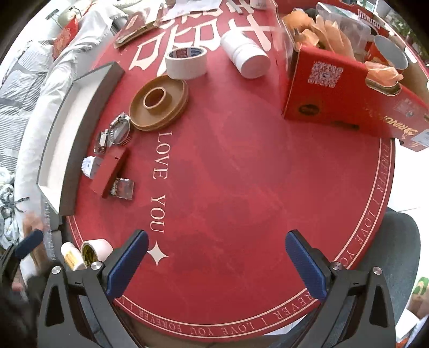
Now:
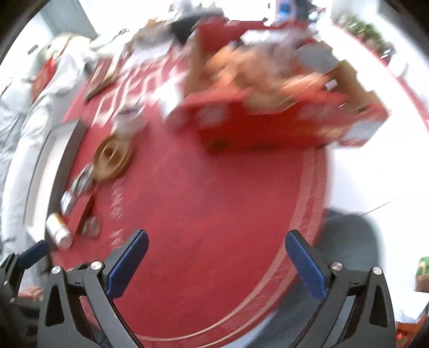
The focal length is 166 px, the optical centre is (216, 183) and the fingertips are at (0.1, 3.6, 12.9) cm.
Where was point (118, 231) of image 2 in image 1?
[160, 197]
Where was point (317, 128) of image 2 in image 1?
[399, 122]
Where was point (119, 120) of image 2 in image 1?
[171, 61]
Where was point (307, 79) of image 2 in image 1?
[393, 70]
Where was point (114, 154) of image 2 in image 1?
[164, 99]
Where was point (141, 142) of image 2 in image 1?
[200, 90]
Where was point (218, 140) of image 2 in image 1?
[313, 103]
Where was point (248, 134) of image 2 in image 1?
[346, 106]
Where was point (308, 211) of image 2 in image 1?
[377, 201]
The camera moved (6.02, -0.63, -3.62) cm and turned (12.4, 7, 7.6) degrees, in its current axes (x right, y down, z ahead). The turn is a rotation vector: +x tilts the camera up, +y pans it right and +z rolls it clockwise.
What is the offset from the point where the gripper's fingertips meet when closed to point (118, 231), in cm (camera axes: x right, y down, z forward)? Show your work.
In image 1: (160, 197)
Lens distortion: too large to triangulate
Depth by eye ≈ 19.3 cm
Right of the camera ≈ -13.4 cm
Down from the camera ≈ 6.6 cm
Offset = (right, down, depth) - fingertips = (-13.4, 6.6, 19.3) - (0.1, 3.6, 12.9) = (-13.5, 3.0, 6.4) cm
Is that point where the fingertips would close? no
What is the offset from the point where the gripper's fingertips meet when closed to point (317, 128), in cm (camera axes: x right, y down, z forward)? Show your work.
In image 1: (399, 122)
Lens distortion: too large to triangulate
Depth by eye ≈ 15.4 cm
Right of the camera ≈ 11.4 cm
Down from the camera ≈ -6.1 cm
Offset = (right, down, depth) - fingertips = (11.4, -6.1, 15.4) - (0.1, 3.6, 12.9) = (11.3, -9.7, 2.5) cm
Is that point where the fingertips would close? no
